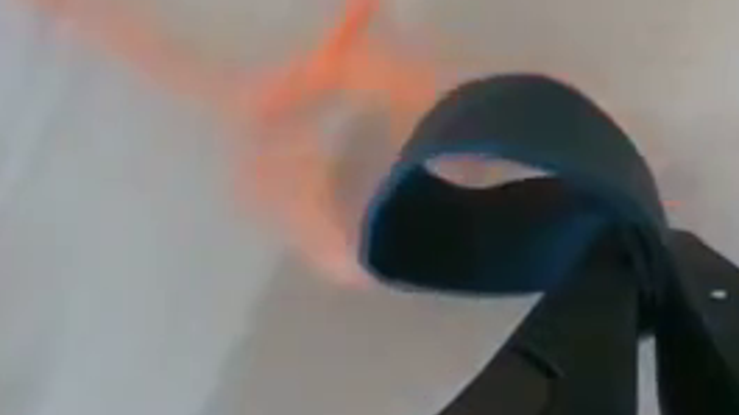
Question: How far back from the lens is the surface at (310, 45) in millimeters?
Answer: 165

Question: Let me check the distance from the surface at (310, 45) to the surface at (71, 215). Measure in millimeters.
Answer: 51

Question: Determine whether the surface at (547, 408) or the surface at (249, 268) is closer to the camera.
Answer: surface at (547, 408)

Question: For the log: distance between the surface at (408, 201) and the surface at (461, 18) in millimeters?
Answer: 46

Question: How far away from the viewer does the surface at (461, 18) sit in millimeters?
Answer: 160

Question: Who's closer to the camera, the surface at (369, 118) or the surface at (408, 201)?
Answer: surface at (408, 201)

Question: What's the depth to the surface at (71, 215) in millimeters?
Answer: 174

